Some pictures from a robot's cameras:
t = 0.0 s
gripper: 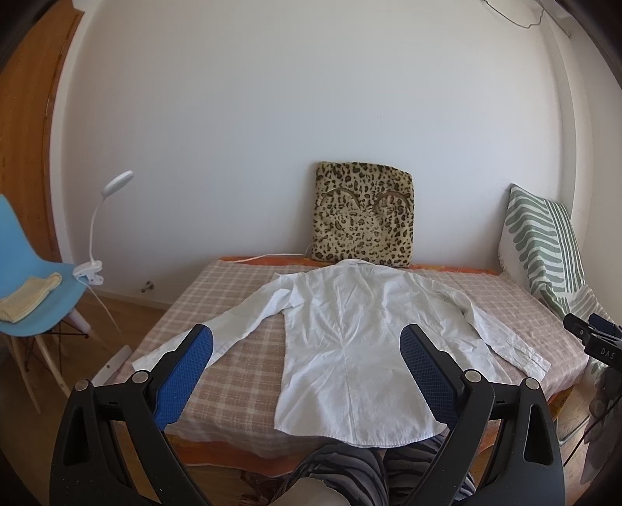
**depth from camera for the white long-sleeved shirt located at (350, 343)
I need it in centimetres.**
41.8 centimetres

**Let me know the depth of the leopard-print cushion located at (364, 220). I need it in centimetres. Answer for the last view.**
77.6 centimetres

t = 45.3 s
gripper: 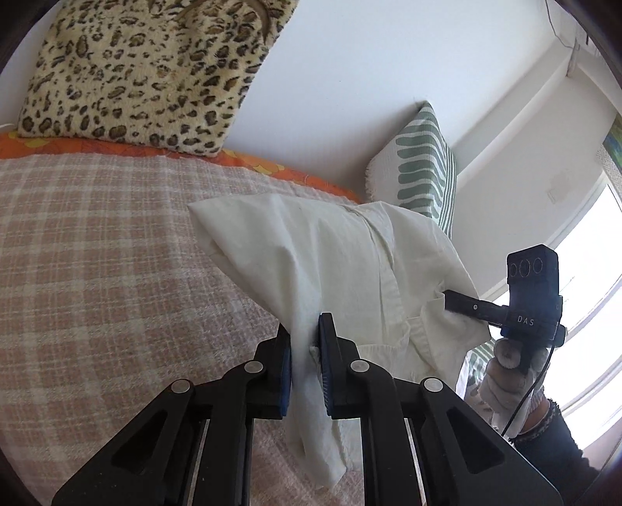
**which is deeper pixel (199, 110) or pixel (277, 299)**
Pixel (199, 110)

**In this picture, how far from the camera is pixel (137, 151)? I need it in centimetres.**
22.8 centimetres

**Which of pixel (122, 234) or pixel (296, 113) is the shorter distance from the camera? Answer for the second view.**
Pixel (122, 234)

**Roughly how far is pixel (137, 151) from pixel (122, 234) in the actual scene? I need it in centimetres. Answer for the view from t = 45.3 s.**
14.4 centimetres

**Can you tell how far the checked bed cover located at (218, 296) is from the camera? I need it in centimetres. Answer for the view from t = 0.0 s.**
56.2 centimetres

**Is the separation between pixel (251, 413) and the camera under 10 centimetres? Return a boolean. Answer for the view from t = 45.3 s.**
True

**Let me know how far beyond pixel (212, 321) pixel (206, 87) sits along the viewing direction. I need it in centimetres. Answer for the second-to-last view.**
20.4 centimetres

